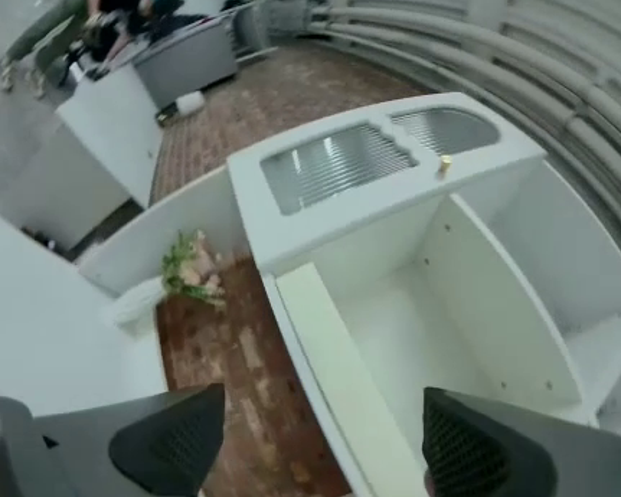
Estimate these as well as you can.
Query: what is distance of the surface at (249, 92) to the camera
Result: Around 154.8 cm.
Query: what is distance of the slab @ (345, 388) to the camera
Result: Around 20.5 cm.
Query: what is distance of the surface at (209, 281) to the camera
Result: Around 55.9 cm.
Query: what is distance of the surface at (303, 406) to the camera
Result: Around 44.9 cm.
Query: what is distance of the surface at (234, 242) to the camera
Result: Around 64.8 cm.
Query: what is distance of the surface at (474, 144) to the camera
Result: Around 35.2 cm.
